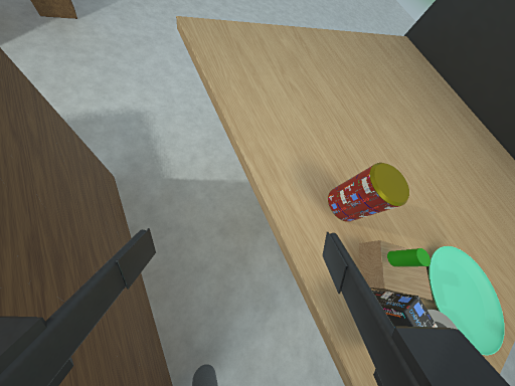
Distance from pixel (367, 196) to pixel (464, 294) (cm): 34.3
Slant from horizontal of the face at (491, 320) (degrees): 21
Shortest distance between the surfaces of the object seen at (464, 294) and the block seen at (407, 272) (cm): 4.8
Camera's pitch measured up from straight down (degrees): 28
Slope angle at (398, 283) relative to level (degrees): 0
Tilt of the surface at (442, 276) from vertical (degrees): 90
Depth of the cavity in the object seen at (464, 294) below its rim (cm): 1.3
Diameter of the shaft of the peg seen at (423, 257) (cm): 2.5
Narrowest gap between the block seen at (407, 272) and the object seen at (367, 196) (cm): 4.3
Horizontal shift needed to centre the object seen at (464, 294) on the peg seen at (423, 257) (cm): 21.6
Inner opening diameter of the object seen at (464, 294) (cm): 18.6
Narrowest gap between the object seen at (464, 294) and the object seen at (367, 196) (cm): 17.0
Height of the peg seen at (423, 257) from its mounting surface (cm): 4.7
